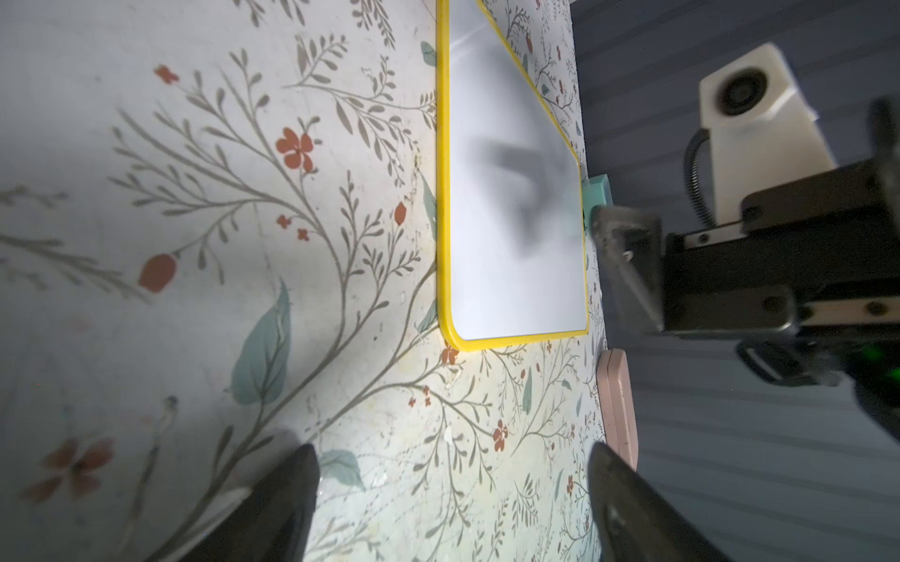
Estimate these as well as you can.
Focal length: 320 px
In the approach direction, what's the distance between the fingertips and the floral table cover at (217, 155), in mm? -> 25 mm
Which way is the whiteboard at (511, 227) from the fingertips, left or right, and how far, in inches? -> 1.8 in to the right
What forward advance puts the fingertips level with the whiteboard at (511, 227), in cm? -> 16.0 cm
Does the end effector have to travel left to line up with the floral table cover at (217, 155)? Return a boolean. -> true
